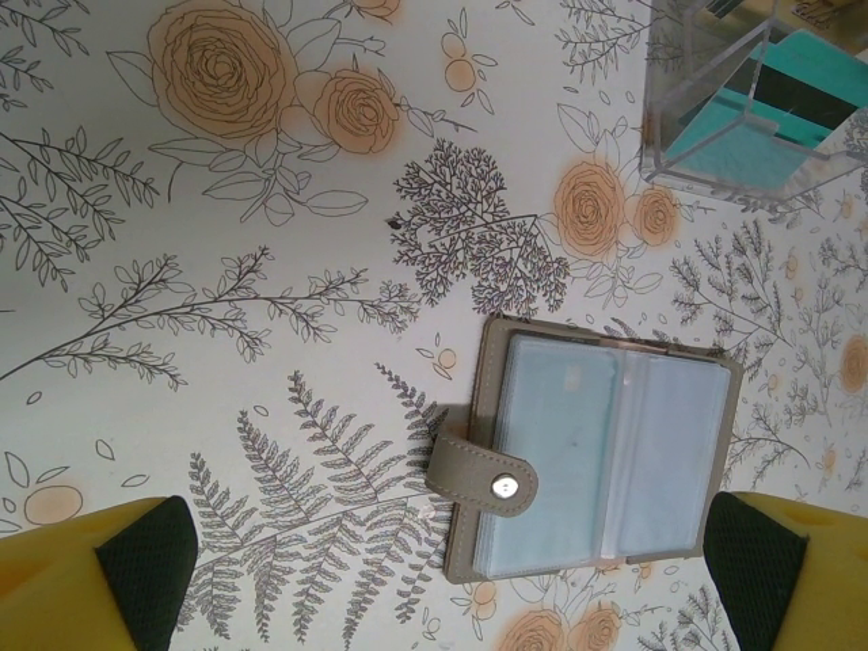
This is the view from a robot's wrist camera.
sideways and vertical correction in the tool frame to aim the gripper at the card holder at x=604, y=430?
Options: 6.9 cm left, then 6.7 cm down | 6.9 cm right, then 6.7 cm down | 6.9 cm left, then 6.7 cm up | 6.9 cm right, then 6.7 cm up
6.9 cm right, then 6.7 cm down
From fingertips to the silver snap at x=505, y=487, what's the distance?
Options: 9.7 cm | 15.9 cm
9.7 cm
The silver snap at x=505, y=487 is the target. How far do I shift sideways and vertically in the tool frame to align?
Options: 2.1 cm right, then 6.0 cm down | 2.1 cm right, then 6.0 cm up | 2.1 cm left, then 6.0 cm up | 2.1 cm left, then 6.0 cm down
2.1 cm right, then 6.0 cm down
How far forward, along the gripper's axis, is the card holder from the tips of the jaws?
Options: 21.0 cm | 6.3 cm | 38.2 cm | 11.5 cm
11.5 cm
